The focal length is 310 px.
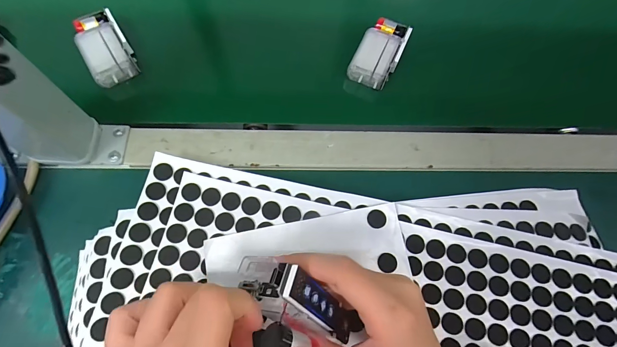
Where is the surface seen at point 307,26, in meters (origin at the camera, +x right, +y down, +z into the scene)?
(-0.004, -0.380, 0.809)

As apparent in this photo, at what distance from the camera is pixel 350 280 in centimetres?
16.1

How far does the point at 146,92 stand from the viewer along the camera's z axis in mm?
737

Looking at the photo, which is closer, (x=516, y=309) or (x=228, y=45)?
(x=516, y=309)

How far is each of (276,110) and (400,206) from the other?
0.655 meters

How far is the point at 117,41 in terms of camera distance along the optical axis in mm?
303

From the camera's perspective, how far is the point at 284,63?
0.834 meters

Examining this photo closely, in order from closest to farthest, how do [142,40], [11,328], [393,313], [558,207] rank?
[393,313], [11,328], [558,207], [142,40]

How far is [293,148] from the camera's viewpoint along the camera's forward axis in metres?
0.291

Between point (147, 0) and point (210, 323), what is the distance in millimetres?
786

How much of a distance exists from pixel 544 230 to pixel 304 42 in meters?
0.717

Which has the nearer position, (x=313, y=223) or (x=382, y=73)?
(x=313, y=223)

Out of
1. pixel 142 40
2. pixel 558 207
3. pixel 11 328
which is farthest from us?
pixel 142 40

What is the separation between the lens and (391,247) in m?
0.239

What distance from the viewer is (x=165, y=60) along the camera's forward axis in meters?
0.744

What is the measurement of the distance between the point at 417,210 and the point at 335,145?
0.094m

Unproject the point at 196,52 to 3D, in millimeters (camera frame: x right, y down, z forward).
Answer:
(-274, -295, 755)

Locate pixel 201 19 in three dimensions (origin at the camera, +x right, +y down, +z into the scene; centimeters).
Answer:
(-25.3, -36.2, 73.0)

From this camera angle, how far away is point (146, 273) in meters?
0.228

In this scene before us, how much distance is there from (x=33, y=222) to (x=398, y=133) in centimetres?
33.2

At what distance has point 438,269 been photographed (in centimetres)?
24.2

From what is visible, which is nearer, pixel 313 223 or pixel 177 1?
pixel 313 223

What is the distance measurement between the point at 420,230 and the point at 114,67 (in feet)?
1.031
